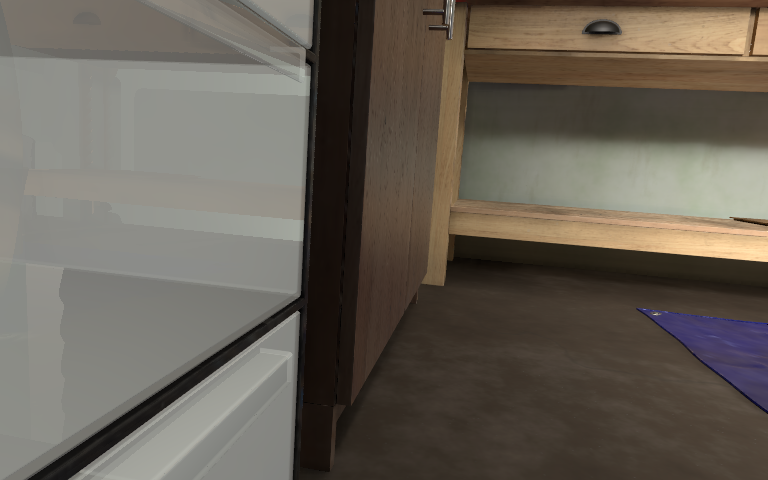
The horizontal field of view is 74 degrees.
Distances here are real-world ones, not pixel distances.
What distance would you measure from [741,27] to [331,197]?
1378 mm

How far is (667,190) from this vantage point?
1.951 metres

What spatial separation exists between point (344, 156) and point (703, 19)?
1.312 metres

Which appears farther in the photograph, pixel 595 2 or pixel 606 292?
pixel 606 292

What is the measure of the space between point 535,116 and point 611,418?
1.465m

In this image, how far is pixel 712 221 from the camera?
1666 mm

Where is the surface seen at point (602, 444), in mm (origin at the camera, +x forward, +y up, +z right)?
(696, -277, 296)

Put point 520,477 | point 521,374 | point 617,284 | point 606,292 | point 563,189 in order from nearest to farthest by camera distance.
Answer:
point 520,477 → point 521,374 → point 606,292 → point 617,284 → point 563,189

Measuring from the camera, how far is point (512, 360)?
0.990 meters

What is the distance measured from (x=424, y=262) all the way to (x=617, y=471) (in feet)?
2.261

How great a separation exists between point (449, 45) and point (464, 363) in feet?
3.120

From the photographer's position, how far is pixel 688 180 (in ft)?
6.340

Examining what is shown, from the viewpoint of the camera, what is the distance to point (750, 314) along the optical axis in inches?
58.63

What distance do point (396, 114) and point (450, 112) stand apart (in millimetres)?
862

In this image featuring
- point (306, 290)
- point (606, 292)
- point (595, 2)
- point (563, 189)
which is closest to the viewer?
point (306, 290)

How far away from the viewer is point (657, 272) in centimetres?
199.4

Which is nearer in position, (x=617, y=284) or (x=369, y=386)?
(x=369, y=386)

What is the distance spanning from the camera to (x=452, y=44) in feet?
4.856

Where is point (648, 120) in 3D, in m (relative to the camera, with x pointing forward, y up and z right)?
(1.933, 0.450, 0.997)

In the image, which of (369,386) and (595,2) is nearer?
(369,386)

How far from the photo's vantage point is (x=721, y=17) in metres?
1.354

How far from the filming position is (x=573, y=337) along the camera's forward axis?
1160 millimetres

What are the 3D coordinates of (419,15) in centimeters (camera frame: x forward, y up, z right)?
(80.8, 35.4, 5.6)
